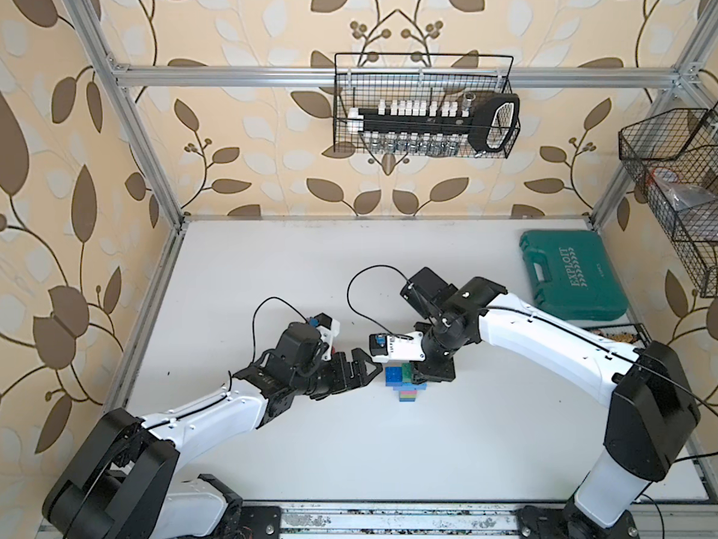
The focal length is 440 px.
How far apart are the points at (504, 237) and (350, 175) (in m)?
0.437
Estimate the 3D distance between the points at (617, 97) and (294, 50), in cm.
71.9
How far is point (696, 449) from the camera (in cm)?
88.8
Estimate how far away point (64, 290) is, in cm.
82.9
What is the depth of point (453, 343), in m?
0.685
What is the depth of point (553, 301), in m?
1.017
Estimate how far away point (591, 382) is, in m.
0.490
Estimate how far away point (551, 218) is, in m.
1.235
